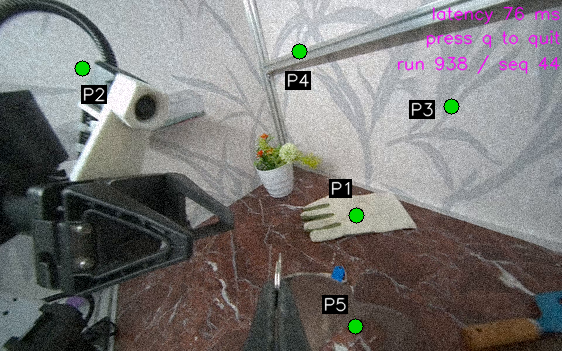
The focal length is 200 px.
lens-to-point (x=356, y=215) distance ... 51 centimetres
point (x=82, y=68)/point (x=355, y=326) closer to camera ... point (x=355, y=326)
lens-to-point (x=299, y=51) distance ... 60 centimetres
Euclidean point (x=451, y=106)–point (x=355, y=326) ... 44 centimetres
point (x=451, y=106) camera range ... 41 centimetres
